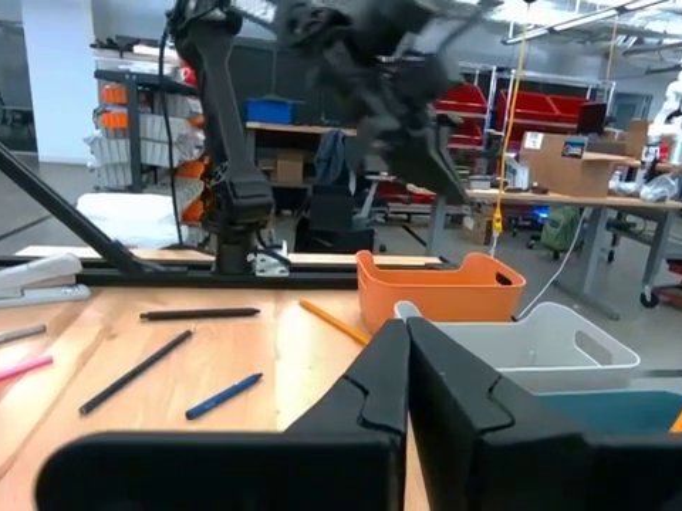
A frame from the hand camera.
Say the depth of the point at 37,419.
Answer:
I'd say 384 mm.
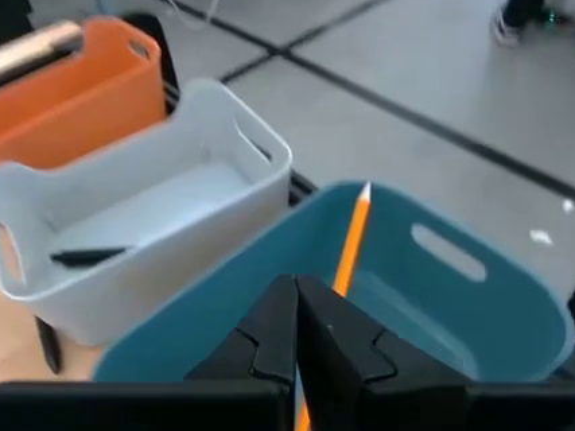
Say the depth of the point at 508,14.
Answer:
I'd say 2140 mm.
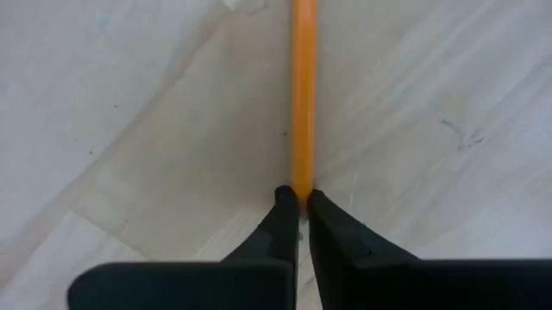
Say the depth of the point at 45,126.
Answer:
I'd say 84 mm.
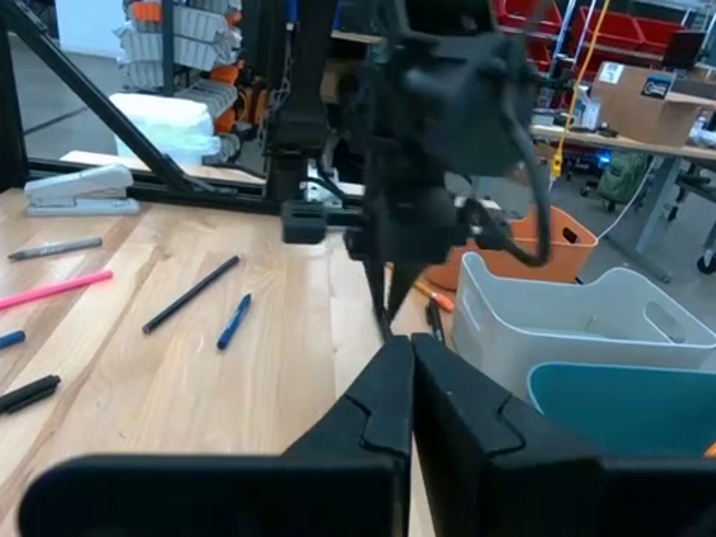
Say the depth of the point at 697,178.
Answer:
I'd say 3295 mm.
